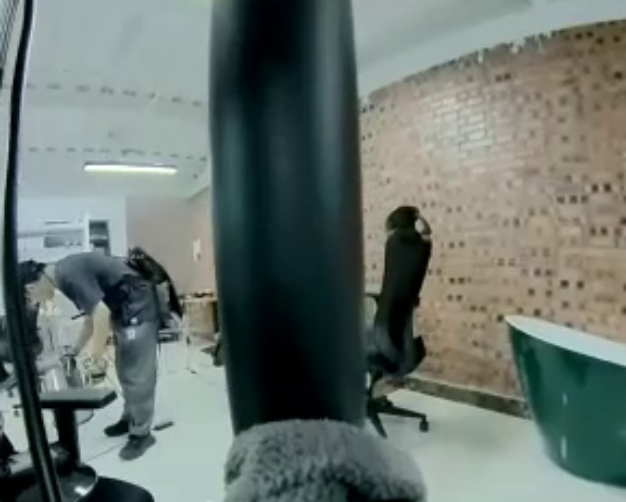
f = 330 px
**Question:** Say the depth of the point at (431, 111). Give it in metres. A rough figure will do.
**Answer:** 2.35 metres

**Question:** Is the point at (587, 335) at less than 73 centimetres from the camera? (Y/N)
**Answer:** N

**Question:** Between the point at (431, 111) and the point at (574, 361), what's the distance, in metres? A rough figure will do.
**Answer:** 1.92 metres

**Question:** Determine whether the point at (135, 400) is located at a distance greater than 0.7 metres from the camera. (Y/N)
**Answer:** Y

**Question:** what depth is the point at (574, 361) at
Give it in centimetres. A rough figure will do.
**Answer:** 106 centimetres

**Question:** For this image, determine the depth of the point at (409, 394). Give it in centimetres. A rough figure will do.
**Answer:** 221 centimetres

